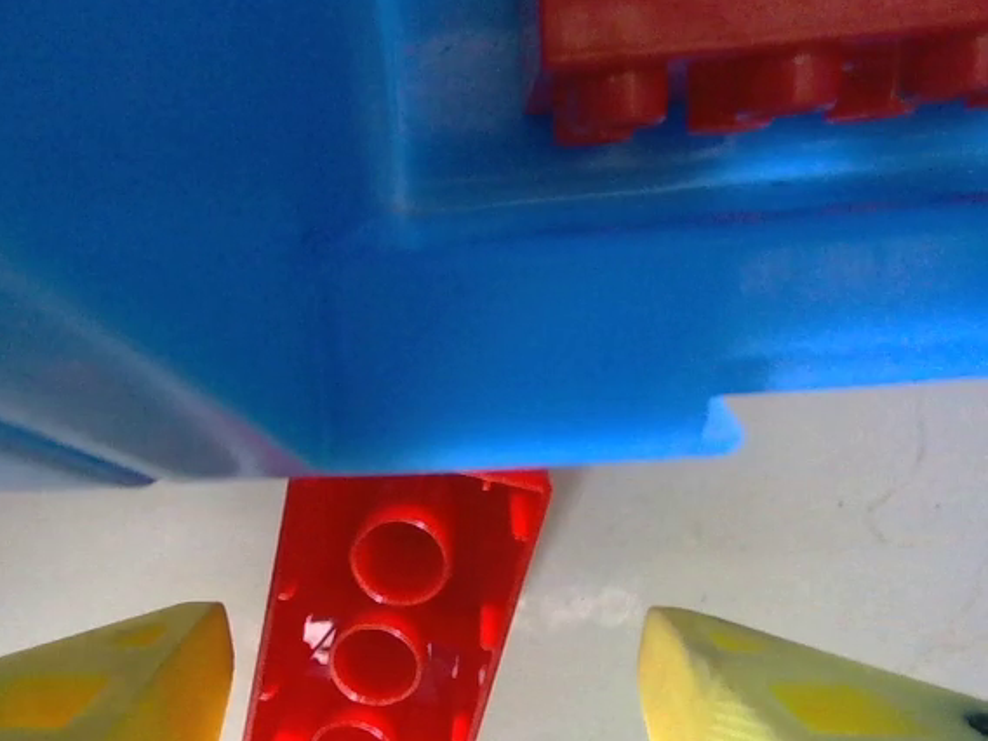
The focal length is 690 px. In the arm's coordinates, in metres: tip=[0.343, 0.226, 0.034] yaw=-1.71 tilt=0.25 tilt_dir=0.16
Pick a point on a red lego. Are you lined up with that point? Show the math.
Red lego: pixel (399, 574)
Going straight down, the gripper lands at: (437, 637)
Error right in the image ~ -0.005 m
Error up in the image ~ 0.011 m
Image right, in the arm's axes = (cos(yaw), sin(yaw)) = (cos(-1.71), sin(-1.71)) = (-0.139, -0.990)
Image up, in the arm's axes = (-sin(yaw), cos(yaw)) = (0.990, -0.139)
Move = error right * image right + error up * image up = -0.005 * (-0.139, -0.990) + 0.011 * (0.990, -0.139) = (0.012, 0.003) m
Target = tip + move = (0.343, 0.226) + (0.012, 0.003) = (0.355, 0.229) m
Distance to move = sqrt(0.012**2 + 0.003**2) = 0.012 m
Lined up (within 0.02 m)? 0.012 < 0.02, so yes
